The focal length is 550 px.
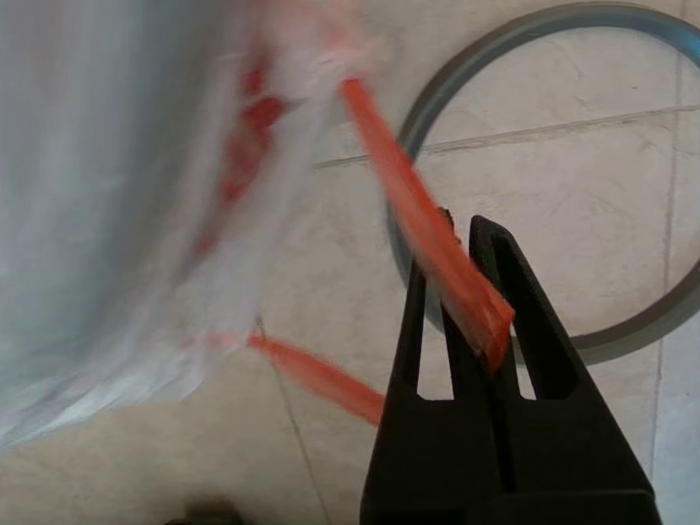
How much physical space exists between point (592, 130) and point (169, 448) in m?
0.413

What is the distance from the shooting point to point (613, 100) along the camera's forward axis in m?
0.325

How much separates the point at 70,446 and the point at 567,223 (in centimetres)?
43.4

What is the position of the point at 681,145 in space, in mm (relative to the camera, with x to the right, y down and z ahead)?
(221, -78, 334)

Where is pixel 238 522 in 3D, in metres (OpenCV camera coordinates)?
(-0.099, 0.234, 0.509)

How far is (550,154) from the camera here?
34.4 cm

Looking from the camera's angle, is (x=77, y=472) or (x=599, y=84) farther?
(x=77, y=472)

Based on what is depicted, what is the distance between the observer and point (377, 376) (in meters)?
0.433

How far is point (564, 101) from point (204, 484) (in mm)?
426

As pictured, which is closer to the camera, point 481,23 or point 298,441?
point 481,23

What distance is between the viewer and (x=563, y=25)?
1.004ft

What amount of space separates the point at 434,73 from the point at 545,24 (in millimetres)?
71

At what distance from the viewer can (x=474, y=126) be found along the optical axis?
339 mm

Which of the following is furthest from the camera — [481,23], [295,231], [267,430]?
[267,430]

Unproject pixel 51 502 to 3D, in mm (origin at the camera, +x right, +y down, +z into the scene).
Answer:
(-257, 209, 511)

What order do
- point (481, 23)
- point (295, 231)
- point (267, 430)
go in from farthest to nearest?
point (267, 430) > point (295, 231) > point (481, 23)

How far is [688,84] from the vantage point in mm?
316

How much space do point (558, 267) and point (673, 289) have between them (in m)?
0.095

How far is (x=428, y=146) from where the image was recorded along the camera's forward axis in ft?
1.137

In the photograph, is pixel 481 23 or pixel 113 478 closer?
pixel 481 23

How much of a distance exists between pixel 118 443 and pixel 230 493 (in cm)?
10.3

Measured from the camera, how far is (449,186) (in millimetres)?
359

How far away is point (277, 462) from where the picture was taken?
478mm
